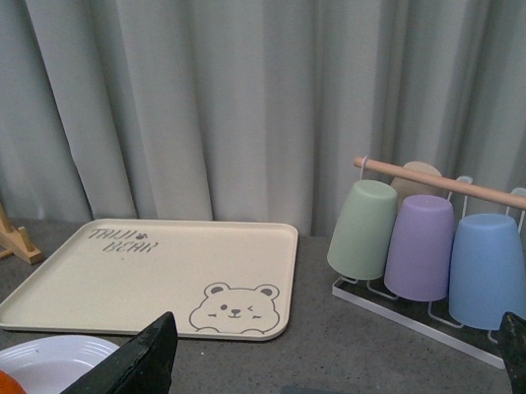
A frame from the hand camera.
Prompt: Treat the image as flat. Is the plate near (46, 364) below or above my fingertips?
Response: Below

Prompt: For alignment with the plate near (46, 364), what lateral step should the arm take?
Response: Left: 11.0 inches

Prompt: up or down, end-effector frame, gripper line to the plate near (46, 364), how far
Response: Down: 10.3 inches

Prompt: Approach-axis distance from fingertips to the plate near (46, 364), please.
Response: About 8.4 inches

